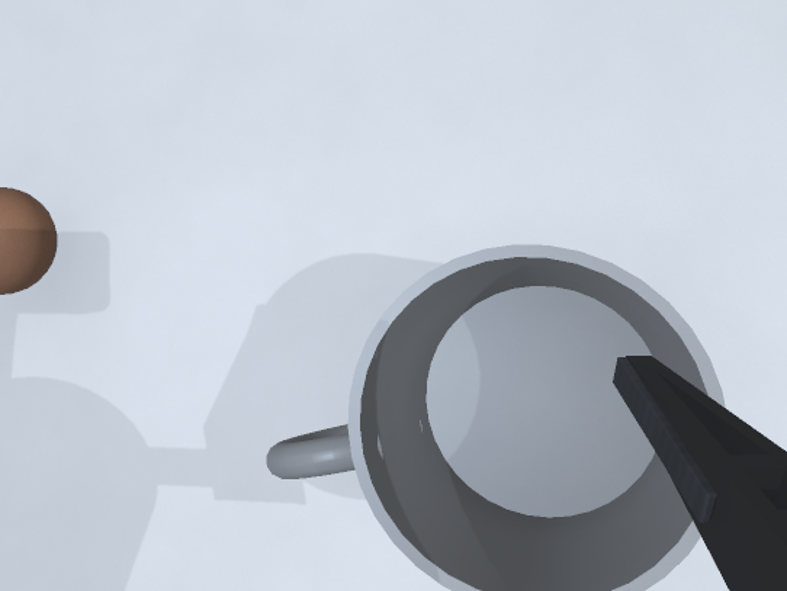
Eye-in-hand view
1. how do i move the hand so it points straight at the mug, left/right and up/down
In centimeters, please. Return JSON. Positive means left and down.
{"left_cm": -9.1, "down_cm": 12.7}
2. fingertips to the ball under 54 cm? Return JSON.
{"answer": true}
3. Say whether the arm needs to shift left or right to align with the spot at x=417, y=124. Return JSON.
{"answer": "right"}
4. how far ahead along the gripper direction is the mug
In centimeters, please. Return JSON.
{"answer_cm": 14.7}
